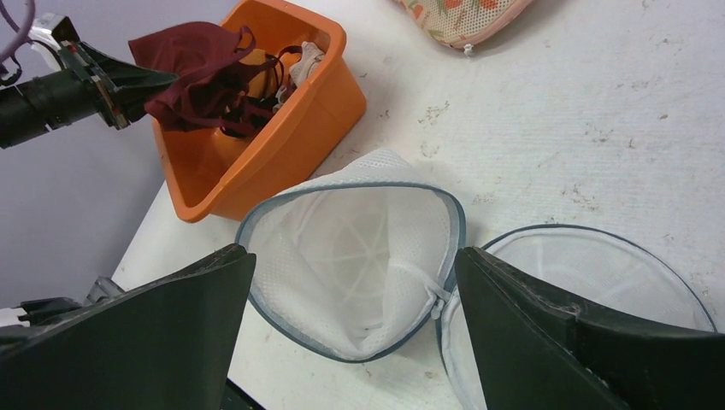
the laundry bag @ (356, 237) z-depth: 398 mm
